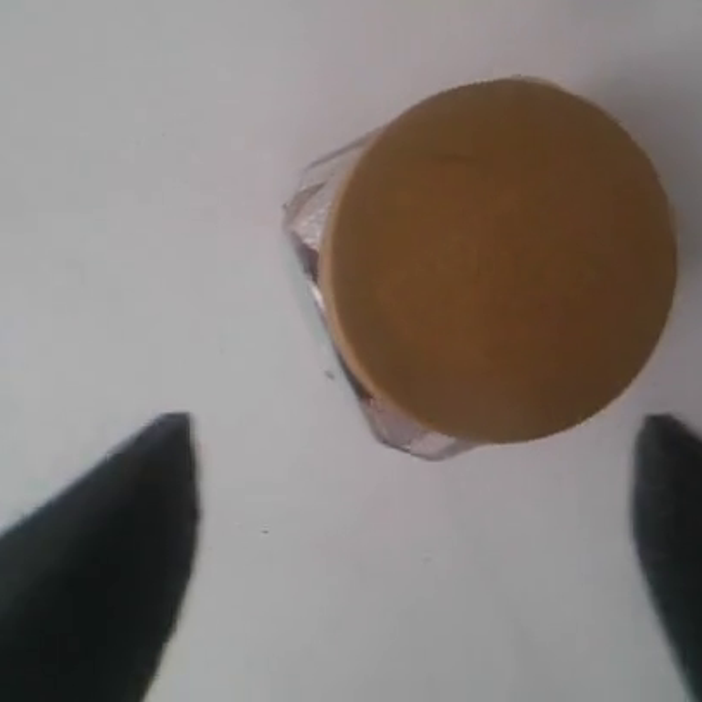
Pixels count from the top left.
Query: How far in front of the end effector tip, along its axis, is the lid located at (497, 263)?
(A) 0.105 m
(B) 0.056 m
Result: (A)
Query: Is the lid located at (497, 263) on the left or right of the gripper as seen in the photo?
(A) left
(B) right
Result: (B)
